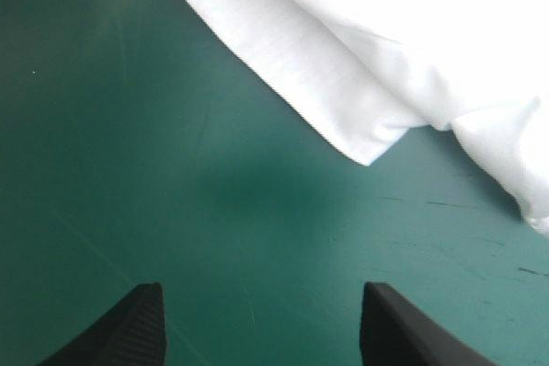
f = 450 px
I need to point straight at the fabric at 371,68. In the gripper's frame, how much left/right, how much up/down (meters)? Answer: Move 0.05 m right and 0.06 m up.
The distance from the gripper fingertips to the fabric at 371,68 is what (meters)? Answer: It's 0.11 m.
